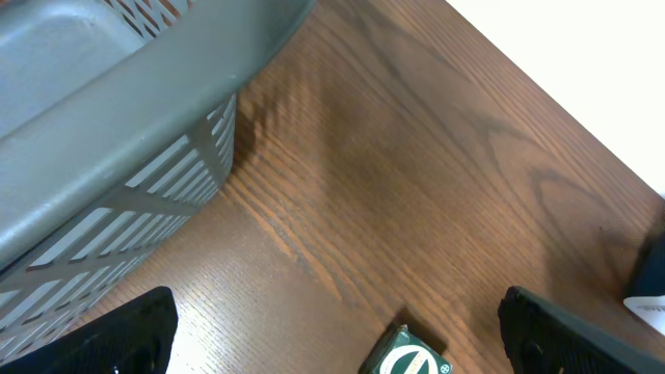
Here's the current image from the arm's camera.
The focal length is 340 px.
<question>How far would the fingers have to move in a straight line to touch the grey basket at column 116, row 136, in centimeters?</question>
<answer>roughly 7.0 cm</answer>
<question>sideways offset the green packet vs gripper
Report lengths in centimeters.</question>
<answer>right 6.1 cm</answer>
<question>Report the distance the green packet lies ahead of the fingertips along the gripper's heading. Report lengths in centimeters.</question>
<answer>roughly 13.7 cm</answer>
<question>Tell me whether the hand should shift up or down, as the wrist camera sees it, to point at the green packet.</question>
<answer>down</answer>
